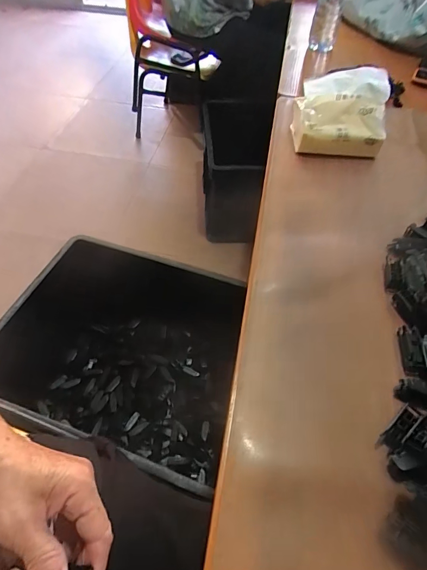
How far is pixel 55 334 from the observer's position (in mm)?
1032

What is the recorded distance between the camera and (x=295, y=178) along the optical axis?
55.2cm

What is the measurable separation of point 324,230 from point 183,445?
0.613 meters

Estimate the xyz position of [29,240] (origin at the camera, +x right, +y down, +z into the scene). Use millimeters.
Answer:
(-664, -159, 1290)

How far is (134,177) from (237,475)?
4.940 ft

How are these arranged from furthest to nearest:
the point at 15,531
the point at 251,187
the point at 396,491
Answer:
the point at 251,187 → the point at 396,491 → the point at 15,531

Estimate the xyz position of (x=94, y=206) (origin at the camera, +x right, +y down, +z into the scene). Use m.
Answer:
(-0.565, -0.371, 1.706)

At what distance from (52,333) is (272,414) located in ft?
2.851

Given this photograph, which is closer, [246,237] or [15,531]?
[15,531]

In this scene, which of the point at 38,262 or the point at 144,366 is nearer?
the point at 144,366

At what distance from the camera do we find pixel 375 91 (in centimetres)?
57.9

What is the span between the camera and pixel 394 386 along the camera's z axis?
35.1cm

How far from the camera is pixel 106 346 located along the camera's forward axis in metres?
1.010

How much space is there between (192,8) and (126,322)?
1.139 meters

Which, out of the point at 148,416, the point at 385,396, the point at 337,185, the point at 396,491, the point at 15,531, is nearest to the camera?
the point at 15,531

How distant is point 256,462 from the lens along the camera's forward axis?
29.9cm

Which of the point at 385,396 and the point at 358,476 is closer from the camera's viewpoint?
the point at 358,476

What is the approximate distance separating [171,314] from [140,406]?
269 mm

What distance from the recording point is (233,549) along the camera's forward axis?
268mm

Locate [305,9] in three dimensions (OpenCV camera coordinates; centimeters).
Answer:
(30.1, -90.5, 117.9)

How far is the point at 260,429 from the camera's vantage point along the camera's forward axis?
32.1 cm

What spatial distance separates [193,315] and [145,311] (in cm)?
14.5

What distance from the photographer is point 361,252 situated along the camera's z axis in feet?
1.498
